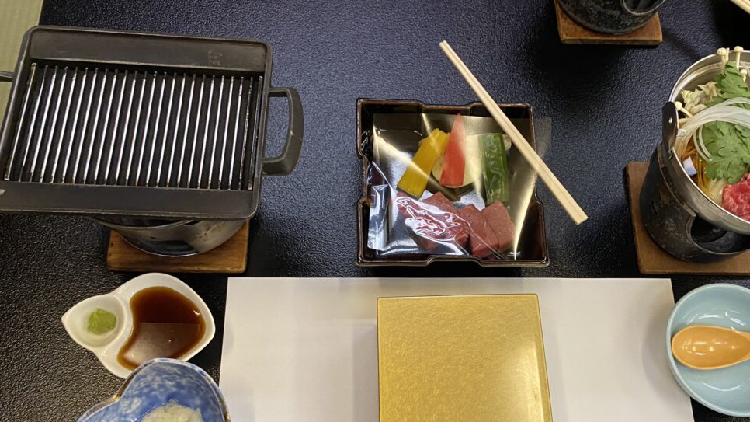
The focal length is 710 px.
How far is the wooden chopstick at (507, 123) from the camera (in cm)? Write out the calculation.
Opposite edges: (439, 42), (583, 223)
True size ≈ 18.8 cm
Size in the image = √((583 - 439)² + (223 - 42)²) = 231 px
Distance = focal length · true size / size in the image = 710 · 18.8 / 231 = 57.8 cm
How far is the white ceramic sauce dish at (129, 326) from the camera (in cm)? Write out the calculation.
Opposite edges: (82, 347), (199, 296)
True size ≈ 9.4 cm
Size in the image = √((199 - 82)² + (347 - 296)²) = 128 px
Distance = focal length · true size / size in the image = 710 · 9.4 / 128 = 52.1 cm
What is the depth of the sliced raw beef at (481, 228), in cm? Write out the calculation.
Opposite edges: (470, 204), (486, 258)
True size ≈ 4.5 cm
Size in the image = √((486 - 470)² + (258 - 204)²) = 56 px
Distance = focal length · true size / size in the image = 710 · 4.5 / 56 = 57.1 cm
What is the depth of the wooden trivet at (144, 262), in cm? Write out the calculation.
Opposite edges: (106, 249), (248, 249)
True size ≈ 11.3 cm
Size in the image = 248 - 106 = 142 px
Distance = focal length · true size / size in the image = 710 · 11.3 / 142 = 56.5 cm
